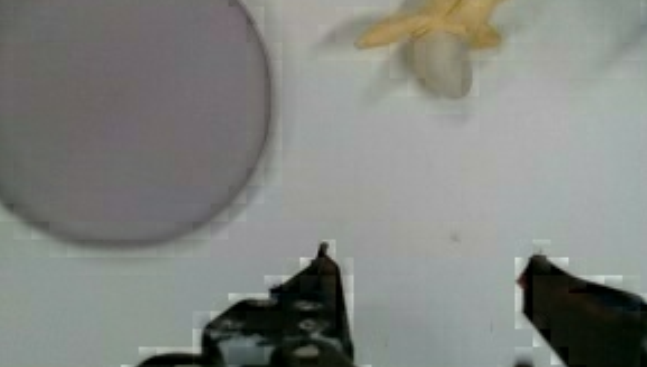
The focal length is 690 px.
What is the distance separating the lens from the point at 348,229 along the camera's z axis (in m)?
0.543

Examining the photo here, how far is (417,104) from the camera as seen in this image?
0.549 metres

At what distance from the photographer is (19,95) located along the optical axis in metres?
0.501

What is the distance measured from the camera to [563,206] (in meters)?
0.550

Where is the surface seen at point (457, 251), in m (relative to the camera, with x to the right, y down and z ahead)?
(0.105, 0.053, 0.547)

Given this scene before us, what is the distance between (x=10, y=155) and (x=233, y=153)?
6.46 inches

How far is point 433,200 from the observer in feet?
1.794

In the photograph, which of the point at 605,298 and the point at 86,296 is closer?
the point at 605,298

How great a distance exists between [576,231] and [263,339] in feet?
1.577

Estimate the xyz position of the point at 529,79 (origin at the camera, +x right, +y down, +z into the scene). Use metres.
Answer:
(0.162, -0.082, 0.550)

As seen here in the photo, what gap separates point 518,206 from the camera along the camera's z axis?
54.9 cm

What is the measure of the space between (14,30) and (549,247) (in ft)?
1.429

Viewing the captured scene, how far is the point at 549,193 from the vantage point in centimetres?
55.0

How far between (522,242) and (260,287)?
0.207 meters

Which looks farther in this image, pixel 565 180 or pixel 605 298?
pixel 565 180

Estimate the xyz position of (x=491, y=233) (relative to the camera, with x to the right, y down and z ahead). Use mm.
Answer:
(131, 39, 548)

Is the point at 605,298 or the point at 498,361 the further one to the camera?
the point at 498,361

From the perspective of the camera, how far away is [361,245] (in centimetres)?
54.3

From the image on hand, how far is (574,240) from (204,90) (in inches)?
12.13

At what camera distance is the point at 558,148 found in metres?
0.550

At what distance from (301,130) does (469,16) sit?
0.514 feet
